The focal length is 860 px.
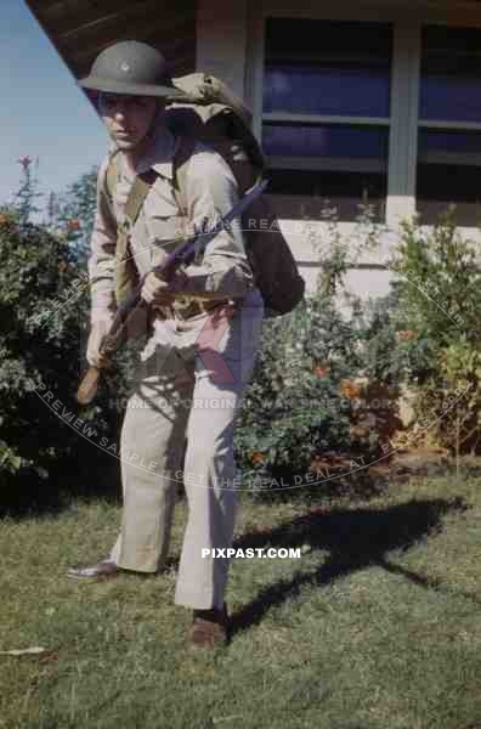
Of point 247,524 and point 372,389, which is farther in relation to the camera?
point 372,389

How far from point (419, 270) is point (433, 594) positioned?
258cm

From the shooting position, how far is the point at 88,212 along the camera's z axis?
5.87 m

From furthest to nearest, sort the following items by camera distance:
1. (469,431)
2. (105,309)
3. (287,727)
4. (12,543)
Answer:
(469,431), (12,543), (105,309), (287,727)

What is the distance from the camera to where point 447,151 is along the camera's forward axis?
6680mm

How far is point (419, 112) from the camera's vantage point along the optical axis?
21.6ft

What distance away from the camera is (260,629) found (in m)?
3.28

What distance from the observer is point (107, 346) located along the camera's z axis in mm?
3369

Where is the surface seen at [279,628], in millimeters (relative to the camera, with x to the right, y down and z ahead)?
(151, 1008, 3299)

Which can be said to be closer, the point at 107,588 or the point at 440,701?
the point at 440,701

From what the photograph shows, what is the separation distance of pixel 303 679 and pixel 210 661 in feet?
1.09

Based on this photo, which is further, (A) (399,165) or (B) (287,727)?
(A) (399,165)

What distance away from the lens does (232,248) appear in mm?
2920

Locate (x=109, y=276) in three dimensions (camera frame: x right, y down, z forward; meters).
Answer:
(-0.53, -0.36, 3.52)

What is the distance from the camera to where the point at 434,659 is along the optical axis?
3.04 metres

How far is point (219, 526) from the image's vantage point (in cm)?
315

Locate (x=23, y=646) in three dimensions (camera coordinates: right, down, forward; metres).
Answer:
(-0.77, 1.00, 3.06)

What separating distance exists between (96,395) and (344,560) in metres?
1.72

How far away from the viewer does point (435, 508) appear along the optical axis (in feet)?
15.5

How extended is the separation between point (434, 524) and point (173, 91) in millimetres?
2608

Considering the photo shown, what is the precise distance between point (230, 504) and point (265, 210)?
1.11 meters

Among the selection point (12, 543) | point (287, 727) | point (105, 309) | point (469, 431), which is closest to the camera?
point (287, 727)

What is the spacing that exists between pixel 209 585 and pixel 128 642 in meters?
0.37
